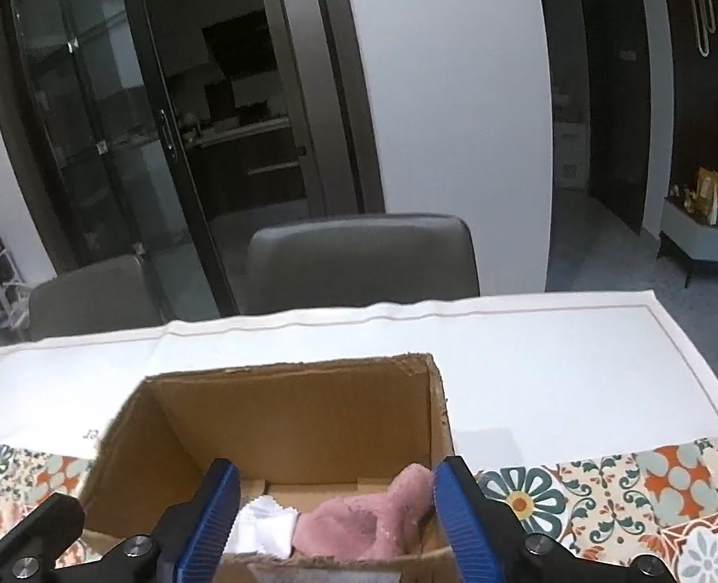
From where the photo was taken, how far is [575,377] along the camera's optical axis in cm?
42.0

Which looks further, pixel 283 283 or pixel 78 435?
pixel 283 283

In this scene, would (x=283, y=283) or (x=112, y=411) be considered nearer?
(x=112, y=411)

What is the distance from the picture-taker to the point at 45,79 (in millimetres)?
1199

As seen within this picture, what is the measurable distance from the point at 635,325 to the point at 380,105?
99.1cm

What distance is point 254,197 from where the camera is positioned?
3.344 metres

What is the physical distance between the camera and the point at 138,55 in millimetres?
1169

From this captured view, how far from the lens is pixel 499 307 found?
0.556 meters

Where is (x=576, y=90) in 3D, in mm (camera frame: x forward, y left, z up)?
(2712, -1773, 1719)

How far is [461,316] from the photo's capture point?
0.553 metres

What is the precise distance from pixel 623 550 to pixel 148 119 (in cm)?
175.5

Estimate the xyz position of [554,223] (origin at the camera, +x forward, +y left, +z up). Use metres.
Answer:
(2.549, -1.330, 0.507)

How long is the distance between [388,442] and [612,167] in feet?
10.370

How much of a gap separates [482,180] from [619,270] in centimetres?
125.4

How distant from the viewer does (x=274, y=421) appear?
0.300 metres

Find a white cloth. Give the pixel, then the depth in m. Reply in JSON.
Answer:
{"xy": [263, 527], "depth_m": 0.298}

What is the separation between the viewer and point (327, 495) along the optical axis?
331 millimetres
